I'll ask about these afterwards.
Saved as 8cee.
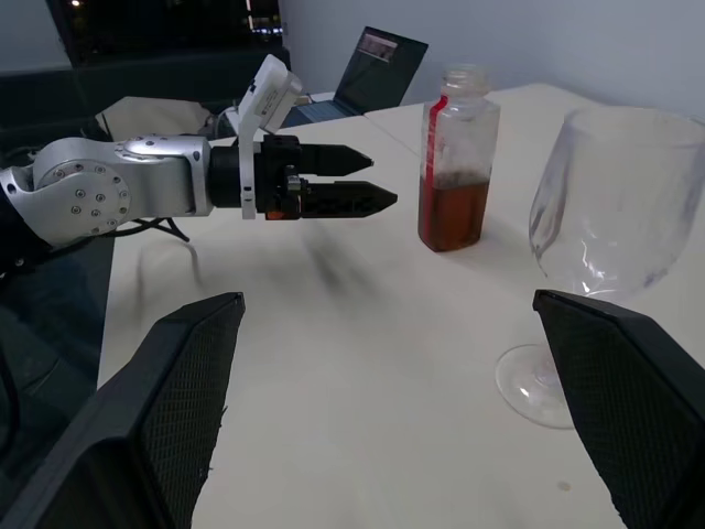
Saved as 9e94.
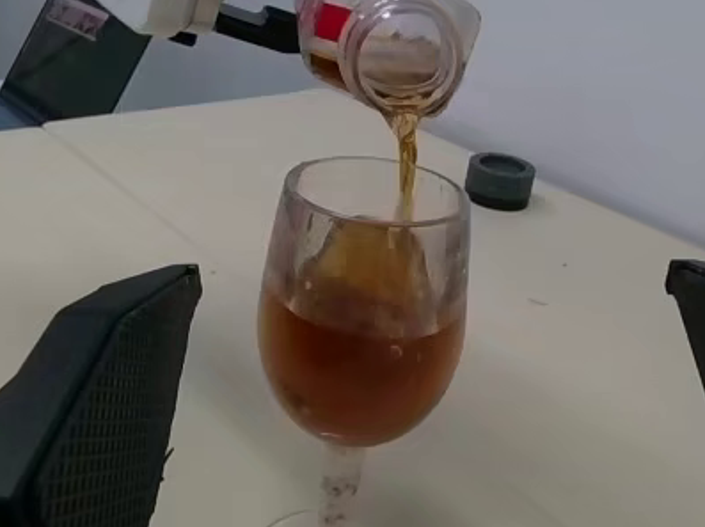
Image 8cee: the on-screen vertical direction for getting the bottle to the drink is down
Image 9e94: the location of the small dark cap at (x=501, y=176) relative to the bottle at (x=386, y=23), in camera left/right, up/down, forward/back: 11.5 cm to the right, 1.9 cm down and 40.9 cm forward
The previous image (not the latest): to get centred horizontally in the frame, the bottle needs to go left.
